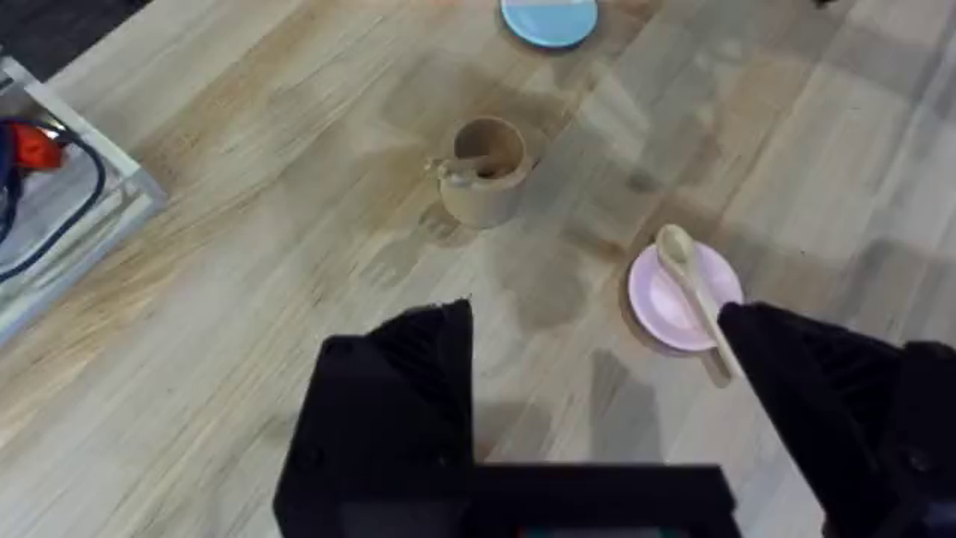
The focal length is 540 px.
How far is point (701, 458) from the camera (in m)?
0.346
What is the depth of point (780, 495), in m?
0.341
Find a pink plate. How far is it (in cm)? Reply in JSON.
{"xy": [665, 314], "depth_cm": 37.0}
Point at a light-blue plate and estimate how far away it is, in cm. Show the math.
Pixel: (553, 23)
Endpoints: (508, 23), (595, 23)
Size in pixels = 595 - 508 = 87 px
True size: about 7.1 cm
Depth = focal length * true size / size in pixels = 540 * 7.1 / 87 = 44.1 cm
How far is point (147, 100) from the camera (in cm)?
39.3
